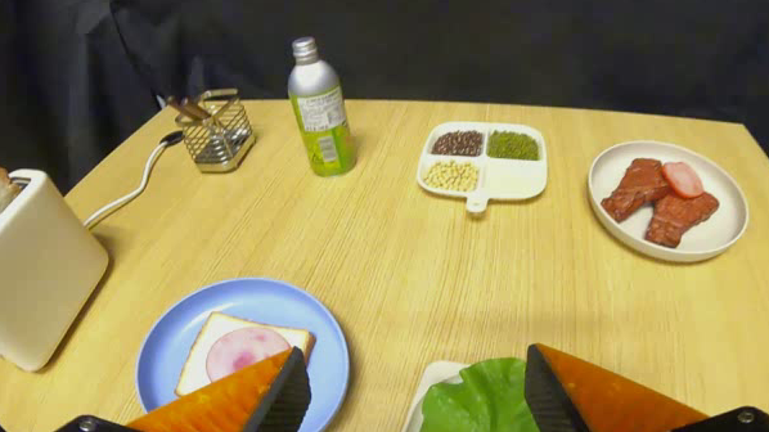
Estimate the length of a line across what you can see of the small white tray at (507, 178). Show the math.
True size ≈ 16.6 cm
Edges: (417, 168), (545, 168)
Size in the image = 545 - 417 = 128 px
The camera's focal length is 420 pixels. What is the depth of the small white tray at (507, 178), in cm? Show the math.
Distance = focal length · true size / size in the image = 420 · 16.6 / 128 = 54.5 cm
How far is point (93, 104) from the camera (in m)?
0.869
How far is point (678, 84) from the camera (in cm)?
61.1
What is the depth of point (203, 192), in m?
0.566
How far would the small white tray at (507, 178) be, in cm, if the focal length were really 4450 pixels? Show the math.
Distance = focal length · true size / size in the image = 4450 · 16.6 / 128 = 577.1 cm
